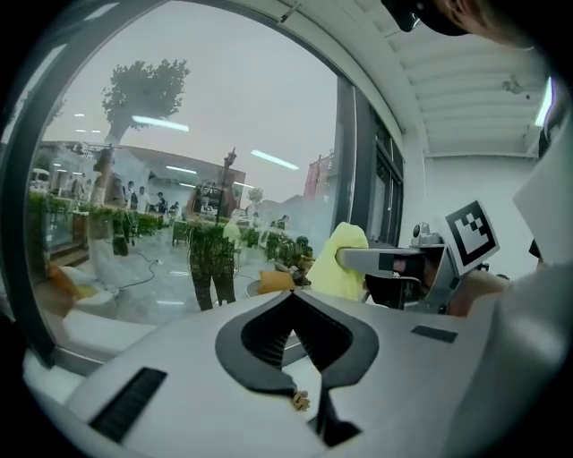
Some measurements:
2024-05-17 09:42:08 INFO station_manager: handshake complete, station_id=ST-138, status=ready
[request] Estimate how far from the lens the point at (199, 275) is. Answer in a sentence.
[reply] Looking through the camera, the point at (199, 275) is about 57.9 centimeters away.
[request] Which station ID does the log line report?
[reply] The log line reports station ID ST-138.
[request] Checking: how far is the point at (323, 173) from the point at (300, 214)? Answer in a sentence.
[reply] A straight line from the point at (323, 173) to the point at (300, 214) would be 36.2 centimeters long.
[request] Estimate the true distance between the cloth near (329, 270) and the point at (365, 197). Answer in a sentence.
[reply] Between the cloth near (329, 270) and the point at (365, 197), the distance is 79.2 centimeters.
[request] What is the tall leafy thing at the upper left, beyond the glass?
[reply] It is a tree standing outside the window.
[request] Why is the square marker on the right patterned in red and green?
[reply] The square marker is actually patterned in black and white, not red and green.
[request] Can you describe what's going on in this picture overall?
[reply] A fisheye view looks past a dark gripper into a bright room with a white ceiling and a very large window. Through the glass there are trees, greenery and some people under a grey sky, mixed with reflections of the ceiling lights. On the right, a device carrying a square coded marker is next to some bright yellow-green fabric.
[request] Which is closer: the point at (323, 173), the cloth near (329, 270)? Answer in a sentence.
[reply] The nearer to the camera, of the point at (323, 173) and the cloth near (329, 270), is the cloth near (329, 270).
